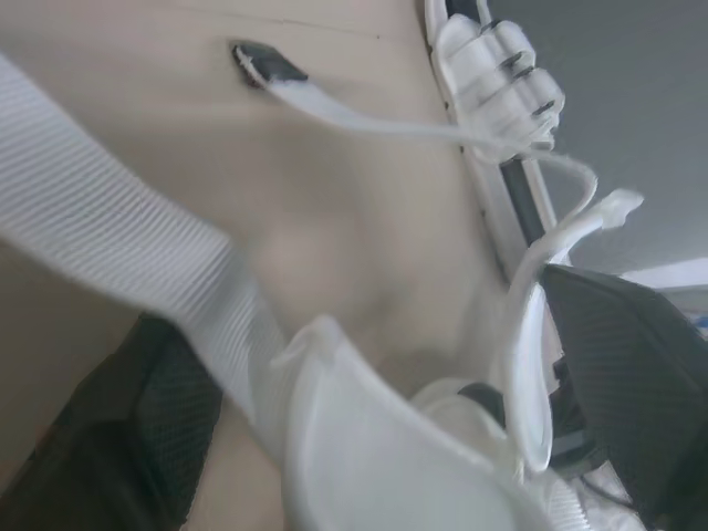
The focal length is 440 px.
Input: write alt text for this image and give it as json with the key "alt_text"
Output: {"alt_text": "ribbed white strap and white curved parts above a beige surface, with dark textured pieces at the bottom left and right"}
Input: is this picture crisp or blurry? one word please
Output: blurry
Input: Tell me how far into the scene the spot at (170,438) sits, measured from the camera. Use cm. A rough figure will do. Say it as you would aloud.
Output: Seven centimetres
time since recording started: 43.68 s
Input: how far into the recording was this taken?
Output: 43.68 seconds in
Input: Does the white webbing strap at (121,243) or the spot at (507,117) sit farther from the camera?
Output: The spot at (507,117)
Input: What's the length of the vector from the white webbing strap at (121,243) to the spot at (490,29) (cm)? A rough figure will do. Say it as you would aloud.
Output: Thirty-two centimetres
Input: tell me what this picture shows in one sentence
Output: a close-up, tilted view of a ribbed white strap and curved white plastic-looking parts over a beige surface, with dark gripper-like pieces at the lower edges.
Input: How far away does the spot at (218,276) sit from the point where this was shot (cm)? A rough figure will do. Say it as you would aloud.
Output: Eight centimetres
